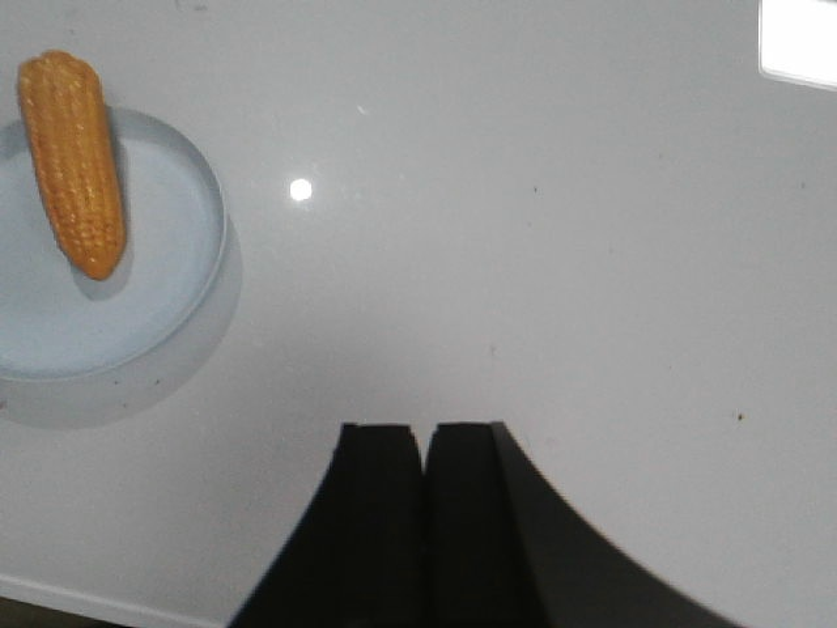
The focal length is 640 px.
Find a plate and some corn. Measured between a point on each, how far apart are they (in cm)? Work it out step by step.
Plate: pixel (157, 270), depth: about 40.5 cm
Corn: pixel (73, 160), depth: about 37.8 cm
Offset in the image plane: about 7.3 cm
Depth offset = 40.5 - 37.8 = 2.7 cm
Straight-line distance = sqrt(offset in the image plane^2 + depth offset^2) = sqrt(7.3^2 + 2.7^2) = 7.8 cm
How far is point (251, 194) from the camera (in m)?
0.430
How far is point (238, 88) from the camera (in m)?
0.462
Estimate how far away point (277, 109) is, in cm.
45.6
